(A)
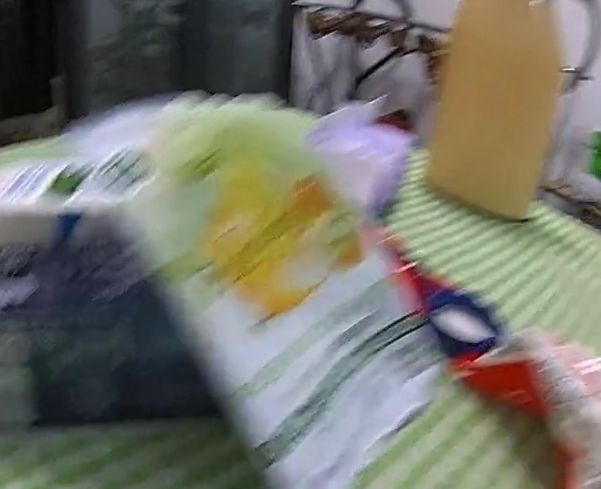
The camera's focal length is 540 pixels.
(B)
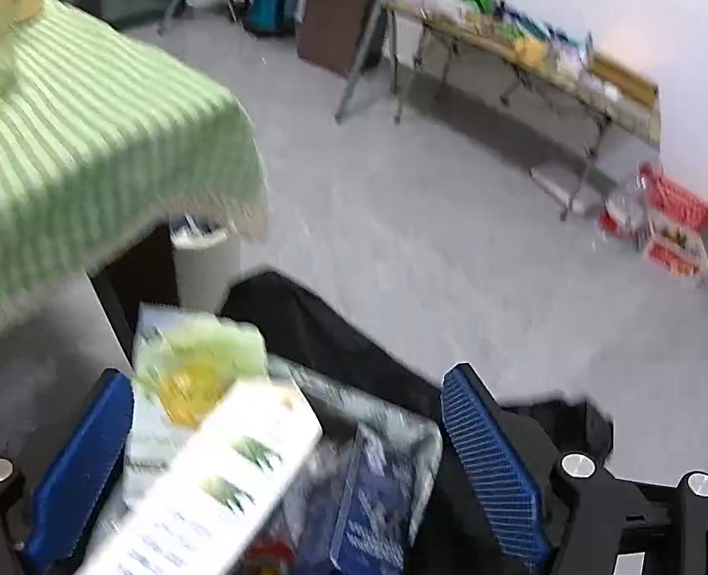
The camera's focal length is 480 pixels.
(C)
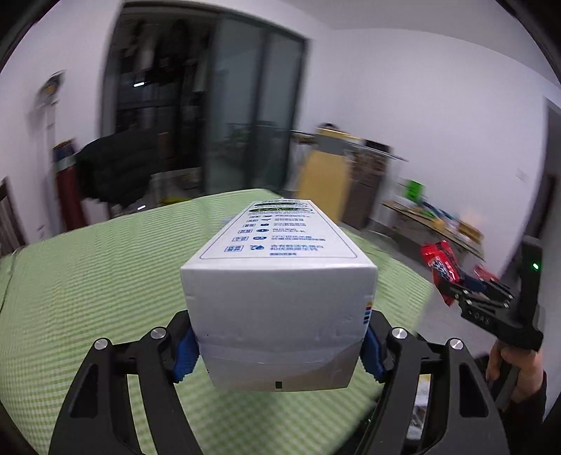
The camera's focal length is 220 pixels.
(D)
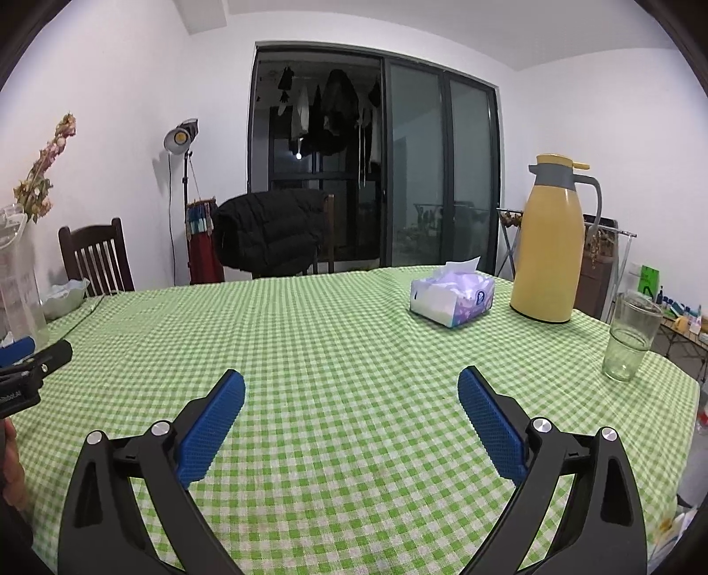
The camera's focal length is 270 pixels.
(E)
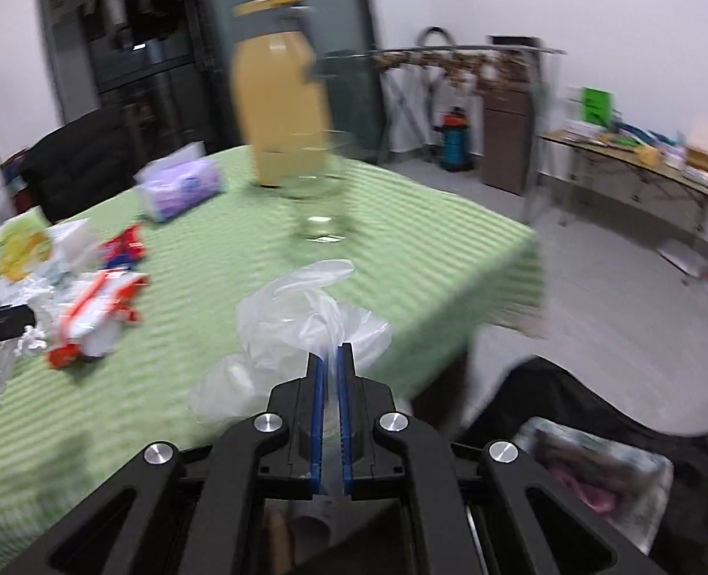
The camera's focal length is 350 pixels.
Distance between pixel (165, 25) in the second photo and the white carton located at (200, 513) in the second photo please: About 281.1 centimetres
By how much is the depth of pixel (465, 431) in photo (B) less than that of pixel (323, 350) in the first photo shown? 12.0 centimetres
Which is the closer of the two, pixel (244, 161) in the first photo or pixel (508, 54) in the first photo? Pixel (244, 161) in the first photo
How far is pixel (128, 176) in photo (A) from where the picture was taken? About 18.4 centimetres
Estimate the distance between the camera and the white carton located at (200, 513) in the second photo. About 27.2 centimetres
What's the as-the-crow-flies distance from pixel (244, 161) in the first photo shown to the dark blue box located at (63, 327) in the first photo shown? About 9.9 centimetres
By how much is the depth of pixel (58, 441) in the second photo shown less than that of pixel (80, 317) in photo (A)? 11.1 centimetres
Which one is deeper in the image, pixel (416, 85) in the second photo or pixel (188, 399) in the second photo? Pixel (416, 85) in the second photo
